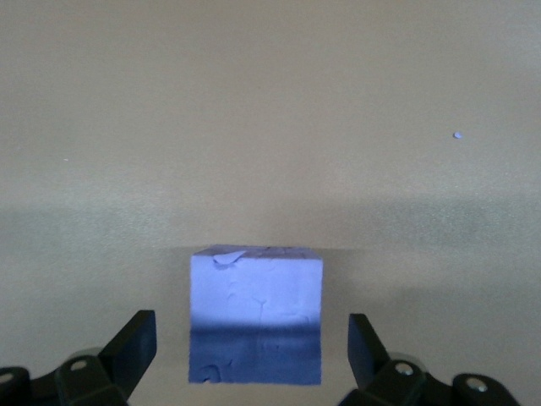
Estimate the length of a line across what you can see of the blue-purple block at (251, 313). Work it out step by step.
Real size ≈ 5.9 cm
Edge pixels: (191, 313), (319, 315)
Apparent size = √((319 − 191)² + (315 − 313)²) = 128 px
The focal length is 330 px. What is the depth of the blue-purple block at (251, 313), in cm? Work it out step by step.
Distance = focal length × real size ÷ apparent size = 330 × 5.9 ÷ 128 = 15.2 cm
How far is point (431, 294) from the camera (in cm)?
20.7
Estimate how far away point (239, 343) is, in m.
0.150
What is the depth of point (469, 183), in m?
0.209
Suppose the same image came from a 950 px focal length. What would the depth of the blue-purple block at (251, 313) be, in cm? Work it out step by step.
Distance = focal length × real size ÷ apparent size = 950 × 5.9 ÷ 128 = 43.8 cm
